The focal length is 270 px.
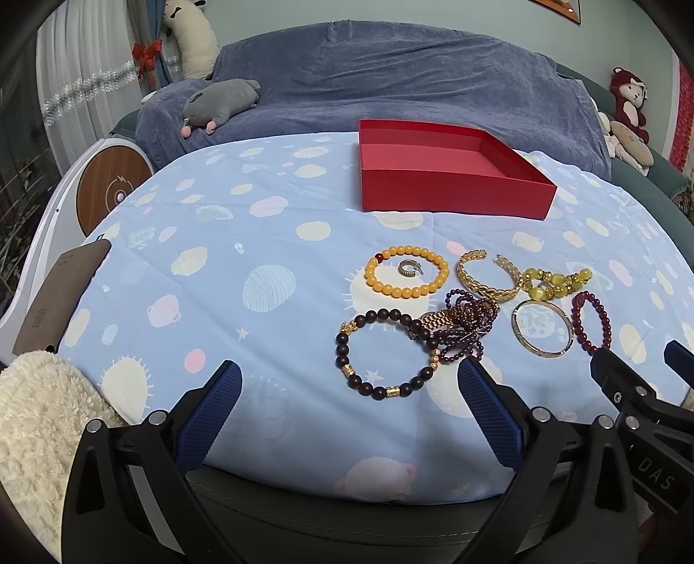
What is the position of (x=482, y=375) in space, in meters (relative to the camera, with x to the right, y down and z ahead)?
(0.053, 0.036, 0.091)

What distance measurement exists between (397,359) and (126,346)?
0.726ft

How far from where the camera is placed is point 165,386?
0.146 m

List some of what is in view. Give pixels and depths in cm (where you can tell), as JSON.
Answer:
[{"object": "empty red box", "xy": [451, 191], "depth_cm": 25.3}, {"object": "blue-grey throw", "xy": [391, 87], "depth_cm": 100.5}, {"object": "gold braided cuff", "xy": [473, 282], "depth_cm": 19.1}, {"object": "phone", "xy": [61, 300]}, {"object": "small ring", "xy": [408, 268]}, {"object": "thin gold bangle", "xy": [521, 339]}]

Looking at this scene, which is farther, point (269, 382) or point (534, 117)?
point (534, 117)

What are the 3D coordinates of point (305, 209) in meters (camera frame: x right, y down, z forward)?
(-0.046, -0.080, 0.285)

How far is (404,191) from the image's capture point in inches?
10.12

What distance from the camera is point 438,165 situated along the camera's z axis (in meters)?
0.369

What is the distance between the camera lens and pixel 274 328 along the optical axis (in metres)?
0.181

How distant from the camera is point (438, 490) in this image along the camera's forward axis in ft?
0.340

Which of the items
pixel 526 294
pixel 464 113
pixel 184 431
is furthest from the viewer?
pixel 464 113

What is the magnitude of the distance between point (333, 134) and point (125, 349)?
1.724 feet

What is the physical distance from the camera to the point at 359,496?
10.8cm

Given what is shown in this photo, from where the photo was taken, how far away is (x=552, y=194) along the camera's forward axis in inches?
9.37

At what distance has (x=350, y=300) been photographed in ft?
0.643

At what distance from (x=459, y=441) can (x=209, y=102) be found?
1301 millimetres

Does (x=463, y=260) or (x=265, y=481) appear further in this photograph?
(x=463, y=260)

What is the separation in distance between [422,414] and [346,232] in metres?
0.174
